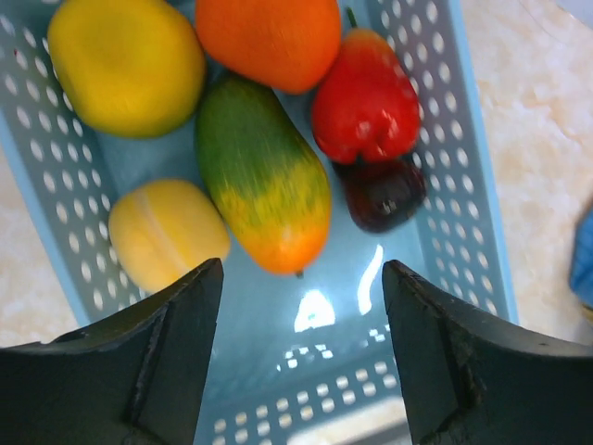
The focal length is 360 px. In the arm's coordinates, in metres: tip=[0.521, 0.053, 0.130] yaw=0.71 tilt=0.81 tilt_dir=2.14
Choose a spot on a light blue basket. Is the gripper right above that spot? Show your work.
Light blue basket: at (303, 352)
Going straight down, the gripper lands at: (291, 251)
Offset right in the image ≈ 0.014 m
Offset up in the image ≈ -0.085 m
Image right, in the arm's axes = (cos(yaw), sin(yaw)) = (cos(0.71), sin(0.71)) = (0.758, 0.652)
Image up, in the arm's axes = (-sin(yaw), cos(yaw)) = (-0.652, 0.758)
Move = offset right * image right + offset up * image up = 0.014 * (0.758, 0.652) + (-0.085) * (-0.652, 0.758) = (0.066, -0.055) m
New position = tip + move = (0.521, 0.053) + (0.066, -0.055) = (0.587, -0.002) m
Distance to move = sqrt(0.066^2 + (-0.055)^2) = 0.086 m
Lined up (within 0.02 m)? 0.086 >= 0.02, so no
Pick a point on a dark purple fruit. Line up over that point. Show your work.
Dark purple fruit: at (385, 192)
Going straight down, the gripper lands at: (291, 251)
Offset right in the image ≈ 0.057 m
Offset up in the image ≈ 0.033 m
Image right, in the arm's axes = (cos(yaw), sin(yaw)) = (cos(0.71), sin(0.71)) = (0.758, 0.652)
Image up, in the arm's axes = (-sin(yaw), cos(yaw)) = (-0.652, 0.758)
Move = offset right * image right + offset up * image up = 0.057 * (0.758, 0.652) + 0.033 * (-0.652, 0.758) = (0.022, 0.062) m
New position = tip + move = (0.521, 0.053) + (0.022, 0.062) = (0.543, 0.115) m
Distance to move = sqrt(0.022^2 + 0.062^2) = 0.066 m
Lined up before moving (within 0.02 m)? 0.066 >= 0.02, so no
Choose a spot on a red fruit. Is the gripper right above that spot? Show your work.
Red fruit: at (365, 113)
Going straight down, the gripper lands at: (291, 251)
Offset right in the image ≈ 0.040 m
Offset up in the image ≈ 0.075 m
Image right, in the arm's axes = (cos(yaw), sin(yaw)) = (cos(0.71), sin(0.71)) = (0.758, 0.652)
Image up, in the arm's axes = (-sin(yaw), cos(yaw)) = (-0.652, 0.758)
Move = offset right * image right + offset up * image up = 0.040 * (0.758, 0.652) + 0.075 * (-0.652, 0.758) = (-0.019, 0.083) m
New position = tip + move = (0.521, 0.053) + (-0.019, 0.083) = (0.502, 0.136) m
Distance to move = sqrt((-0.019)^2 + 0.083^2) = 0.085 m
Lined up (within 0.02 m)? 0.085 >= 0.02, so no
